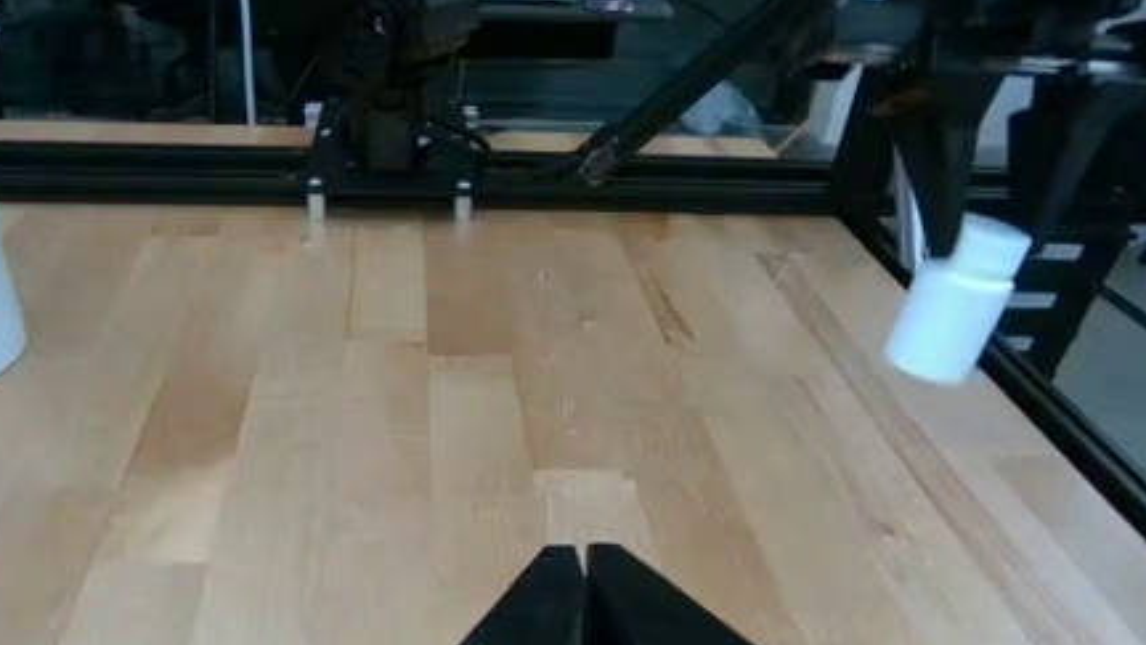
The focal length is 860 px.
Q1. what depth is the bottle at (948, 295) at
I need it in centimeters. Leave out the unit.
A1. 38.1

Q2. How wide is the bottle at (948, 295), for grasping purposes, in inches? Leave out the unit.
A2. 1.6

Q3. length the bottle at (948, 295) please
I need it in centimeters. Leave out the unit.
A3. 7.5

